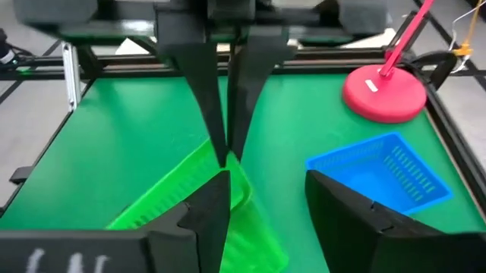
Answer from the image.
(1) How much more forward travel do the fingers need to be level with the blue basket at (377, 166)? In cm, please.
Solution: Approximately 25.8 centimeters.
(2) How far to the left or right of where the gripper is pointing is the blue basket? In cm, please.
Solution: Right by 20.1 centimeters.
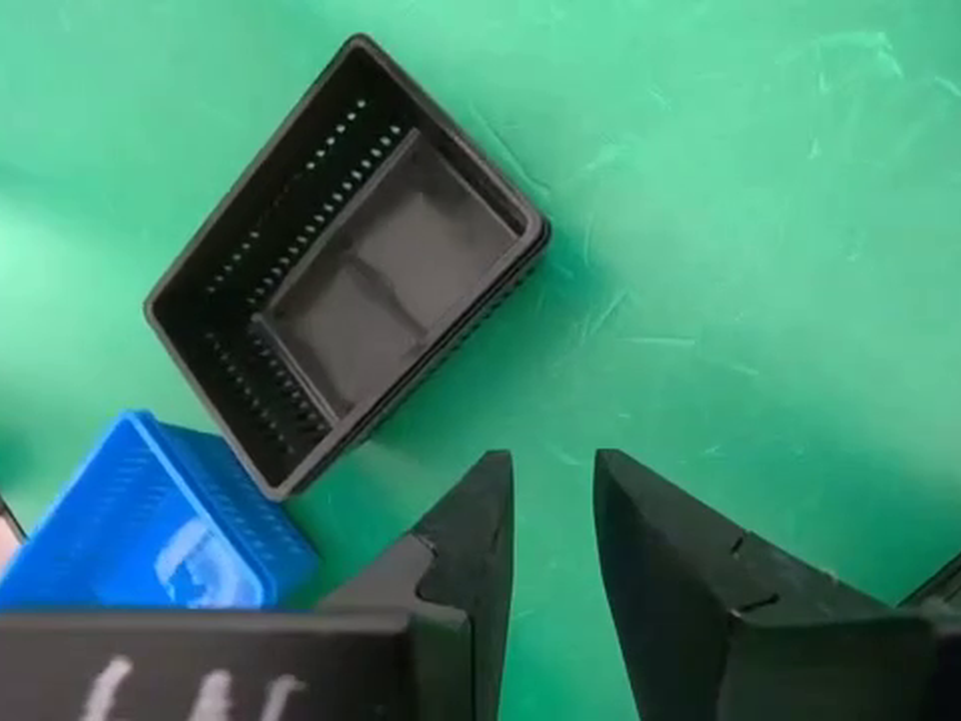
(3) How much more forward travel do the fingers need to be level with the black basket at (369, 239)? In cm, please.
Solution: Approximately 21.5 centimeters.
(4) How far to the left or right of where the gripper is pointing is the black basket at (369, 239)? In cm, please.
Solution: Left by 6.9 centimeters.
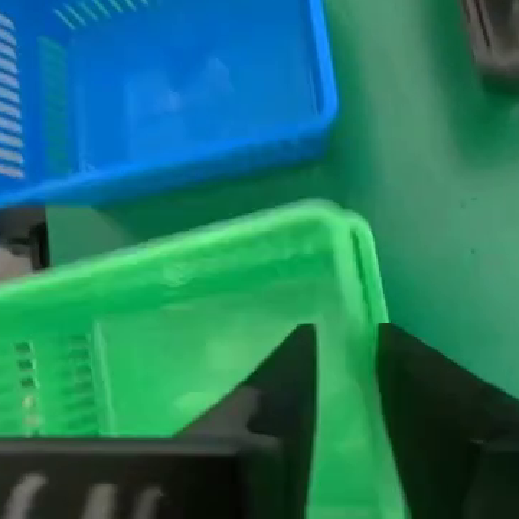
(5) How much more forward travel do the fingers need to be level with the blue basket at (127, 98)? In cm, please.
Solution: Approximately 15.4 centimeters.
(6) How far to the left or right of where the gripper is pointing is the blue basket at (127, 98)? In cm, please.
Solution: Left by 9.9 centimeters.
